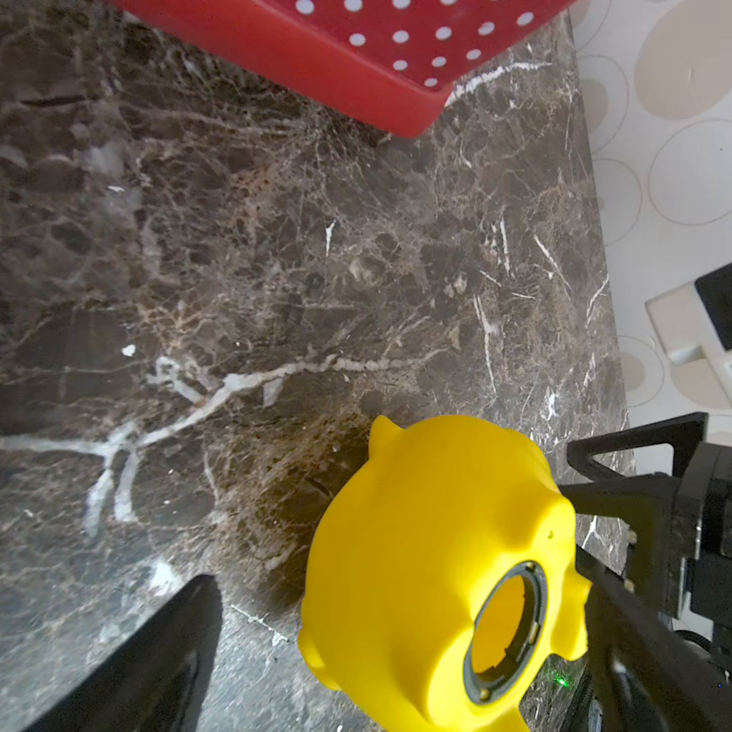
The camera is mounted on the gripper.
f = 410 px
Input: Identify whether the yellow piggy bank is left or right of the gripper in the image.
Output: Confirmed: right.
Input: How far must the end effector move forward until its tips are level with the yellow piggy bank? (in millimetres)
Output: That'd be 16 mm.
